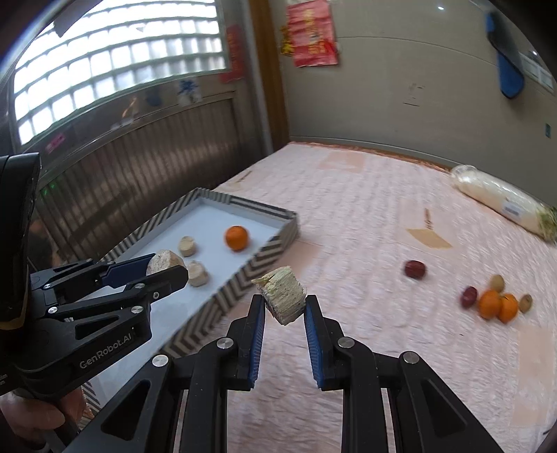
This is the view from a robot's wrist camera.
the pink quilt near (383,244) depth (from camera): 25.9 cm
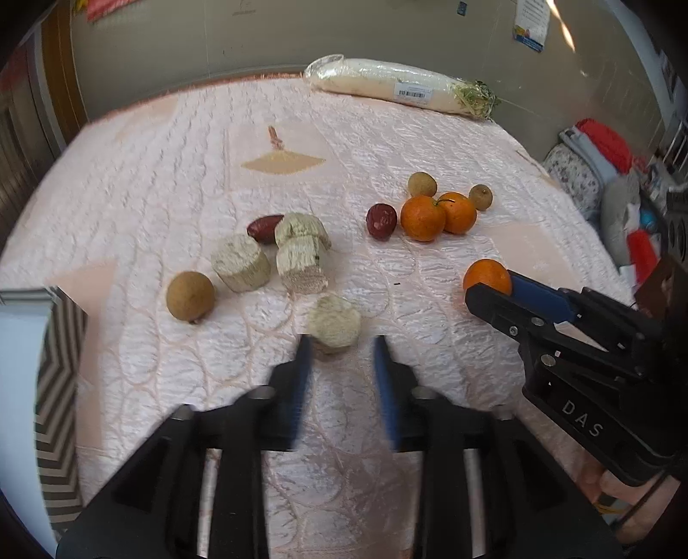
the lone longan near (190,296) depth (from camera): 11.9 cm
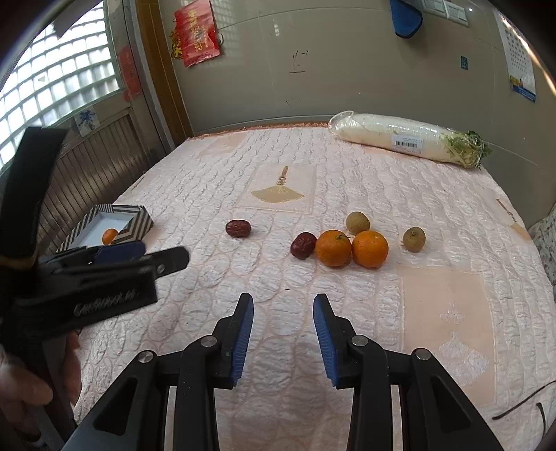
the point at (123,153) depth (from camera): 51.9 cm
